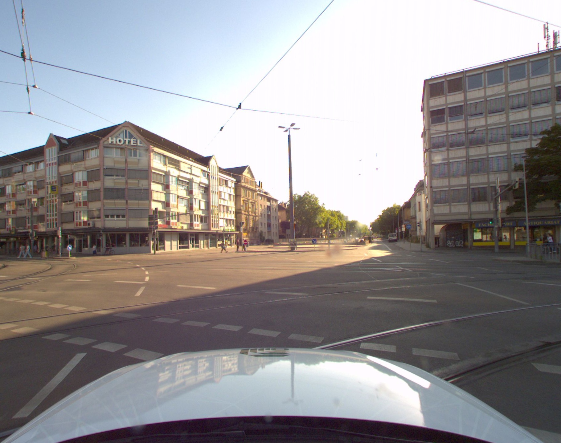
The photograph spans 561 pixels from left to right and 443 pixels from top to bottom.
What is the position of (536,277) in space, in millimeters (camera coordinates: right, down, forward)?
(8757, 1915, 10884)

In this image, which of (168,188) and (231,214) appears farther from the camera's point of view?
(231,214)

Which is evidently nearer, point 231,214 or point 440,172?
point 440,172

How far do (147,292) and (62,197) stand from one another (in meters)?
48.5

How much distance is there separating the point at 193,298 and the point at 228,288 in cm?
162

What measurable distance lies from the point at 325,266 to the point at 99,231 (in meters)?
37.8

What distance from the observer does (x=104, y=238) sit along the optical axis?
42067 millimetres

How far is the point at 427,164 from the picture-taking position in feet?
132

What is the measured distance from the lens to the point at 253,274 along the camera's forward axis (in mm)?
12590

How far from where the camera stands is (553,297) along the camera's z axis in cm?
726

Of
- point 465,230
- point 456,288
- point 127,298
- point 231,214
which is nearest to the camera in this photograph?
point 127,298

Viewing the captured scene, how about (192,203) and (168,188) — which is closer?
(168,188)

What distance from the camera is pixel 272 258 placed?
77.2 ft

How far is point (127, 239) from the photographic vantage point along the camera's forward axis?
4327cm

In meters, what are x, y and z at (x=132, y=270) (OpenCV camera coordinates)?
(-8.21, 2.67, 15.82)

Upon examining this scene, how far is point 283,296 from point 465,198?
3373 centimetres

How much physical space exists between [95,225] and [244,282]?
41.8 metres

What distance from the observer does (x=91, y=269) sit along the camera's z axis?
666 inches

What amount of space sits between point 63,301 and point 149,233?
4012 centimetres

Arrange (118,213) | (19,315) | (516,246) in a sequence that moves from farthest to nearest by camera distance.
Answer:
(118,213)
(516,246)
(19,315)

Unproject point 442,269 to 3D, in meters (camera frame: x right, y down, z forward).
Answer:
(7.04, 2.12, 13.62)

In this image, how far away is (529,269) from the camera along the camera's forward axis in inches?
520

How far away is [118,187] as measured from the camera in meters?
42.6
